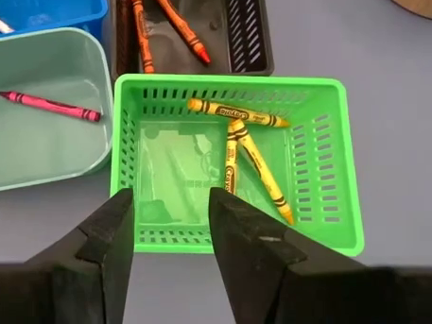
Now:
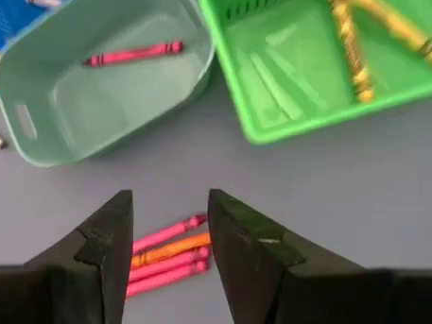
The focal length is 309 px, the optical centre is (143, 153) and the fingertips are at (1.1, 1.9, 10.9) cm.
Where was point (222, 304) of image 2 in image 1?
out of view
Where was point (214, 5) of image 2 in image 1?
[130, 101]
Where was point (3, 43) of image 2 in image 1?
out of view
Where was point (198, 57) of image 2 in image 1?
[107, 136]
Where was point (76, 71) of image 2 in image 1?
out of view
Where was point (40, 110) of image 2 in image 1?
out of view
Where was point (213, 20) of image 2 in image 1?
[120, 114]
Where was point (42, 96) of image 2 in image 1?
out of view
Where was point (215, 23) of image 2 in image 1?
[121, 117]
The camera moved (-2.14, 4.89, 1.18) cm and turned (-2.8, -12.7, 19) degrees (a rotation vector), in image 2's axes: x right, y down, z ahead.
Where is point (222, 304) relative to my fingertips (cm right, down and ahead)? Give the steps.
Match in image 1: out of view, so can't triangulate
Depth ~ 22.0 cm
Right of the camera ~ 5.7 cm
Down from the camera ~ 10.9 cm
Offset = (right, down, depth) - fingertips = (5.7, 10.9, 22.0) - (1.1, 1.9, 10.9) = (4.6, 9.0, 11.1) cm
Between the fingers? no
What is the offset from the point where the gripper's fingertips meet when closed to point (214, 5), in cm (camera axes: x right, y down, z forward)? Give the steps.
Match in image 1: (130, 101)
Lens distortion: small
Corrected for the turn = (130, 101) rotated by (2.8, 12.7, -19) degrees = (179, 81)
Disparity in y = 81 - 5 = 76 px
Pixels from centre = 81 - 153 = -72 px
Depth = (focal length * move down - pixels from centre * move ahead) / disparity = (309 * 4.89 - (-72) * 1.18) / 76 = (1511.01 - (-84.96)) / 76 = 1595.97 / 76 = 21.0 cm
Right of the camera = (x - centre x) * depth / focal length = (214 - 143) * 21.0 / 309 = 4.8 cm
Down from the camera = (y - centre y) * depth / focal length = (5 - 153) * 21.0 / 309 = -10.1 cm
Offset = (right, down, depth) - fingertips = (4.8, -10.1, 21.0) - (1.1, 1.9, 10.9) = (3.7, -12.0, 10.1) cm
Between the fingers? no
